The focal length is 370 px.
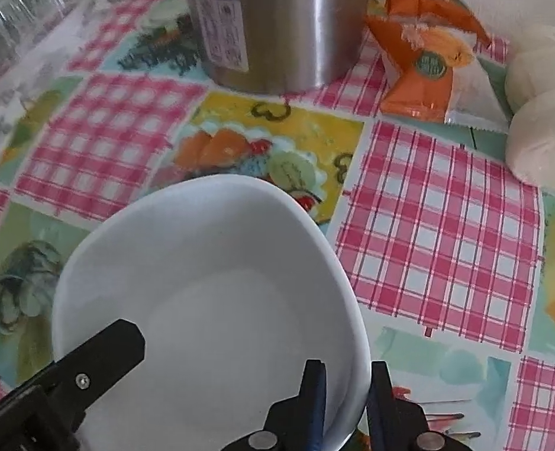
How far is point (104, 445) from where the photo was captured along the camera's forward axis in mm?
100

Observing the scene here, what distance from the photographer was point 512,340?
0.17 meters

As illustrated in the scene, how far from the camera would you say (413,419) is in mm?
78

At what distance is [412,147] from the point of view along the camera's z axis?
0.22m

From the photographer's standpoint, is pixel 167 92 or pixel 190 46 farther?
pixel 190 46

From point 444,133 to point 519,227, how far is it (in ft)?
0.27

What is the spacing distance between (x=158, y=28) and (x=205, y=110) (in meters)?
0.13

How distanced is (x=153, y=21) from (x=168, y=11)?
1.8 cm

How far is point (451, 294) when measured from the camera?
0.18 meters

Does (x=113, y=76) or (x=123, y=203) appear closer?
(x=123, y=203)

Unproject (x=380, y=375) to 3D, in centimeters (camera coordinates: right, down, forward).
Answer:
(3.0, 4.4, 9.7)

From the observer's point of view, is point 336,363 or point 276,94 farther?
point 276,94

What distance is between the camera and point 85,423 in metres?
0.10

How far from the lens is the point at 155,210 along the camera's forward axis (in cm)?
13.6

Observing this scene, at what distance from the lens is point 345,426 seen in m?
0.10

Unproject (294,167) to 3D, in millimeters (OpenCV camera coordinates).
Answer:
(10, -35, 218)

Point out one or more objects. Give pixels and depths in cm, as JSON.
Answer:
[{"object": "checked counter", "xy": [441, 237], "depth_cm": 19.1}]

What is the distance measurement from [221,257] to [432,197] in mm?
126
